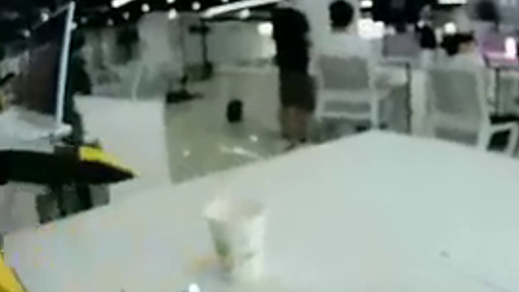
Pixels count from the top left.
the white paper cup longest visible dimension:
93mm.
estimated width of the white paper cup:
54mm.
